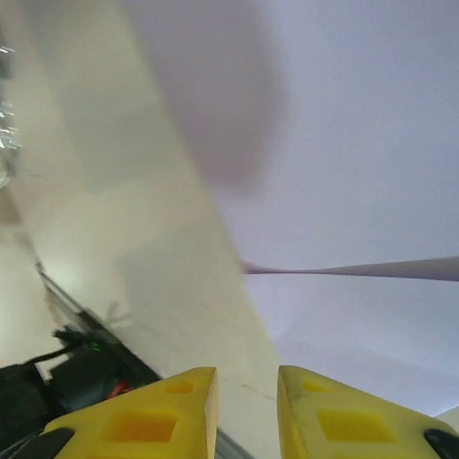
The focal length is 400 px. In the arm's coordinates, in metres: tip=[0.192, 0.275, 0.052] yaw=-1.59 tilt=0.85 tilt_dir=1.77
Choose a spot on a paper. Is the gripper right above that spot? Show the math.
Paper: at (425, 345)
Spot straight below the gripper: (358, 301)
Error right in the picture ≈ 0.021 m
Error up in the picture ≈ -0.002 m
Picture right, in the arm's axes = (cos(yaw), sin(yaw)) = (cos(-1.59), sin(-1.59)) = (-0.019, -1.000)
Picture up, in the arm's axes = (-sin(yaw), cos(yaw)) = (1.000, -0.019)
Move = error right · picture right + error up · picture up = 0.021 · (-0.019, -1.000) + (-0.002) · (1.000, -0.019) = (-0.002, -0.021) m
Goal = tip + move = (0.192, 0.275) + (-0.002, -0.021) = (0.190, 0.254) m
Distance to move = √((-0.002)² + (-0.021)²) = 0.021 m
Lined up (within 0.02 m)? 0.021 ≥ 0.02, so no
